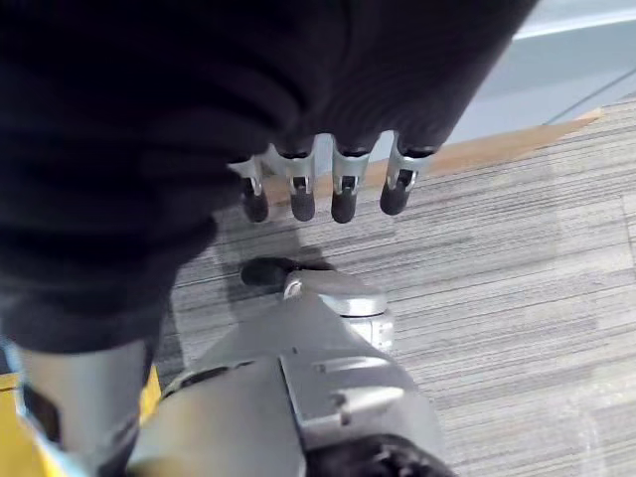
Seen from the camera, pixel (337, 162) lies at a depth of 0.14m.
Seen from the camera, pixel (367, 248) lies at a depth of 0.64m.
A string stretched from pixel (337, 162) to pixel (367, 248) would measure 0.51m.
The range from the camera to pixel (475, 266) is 0.63m.
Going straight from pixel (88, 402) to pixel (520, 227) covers 0.75m.
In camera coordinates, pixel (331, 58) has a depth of 0.06m.
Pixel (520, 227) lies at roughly 0.63m from the camera.
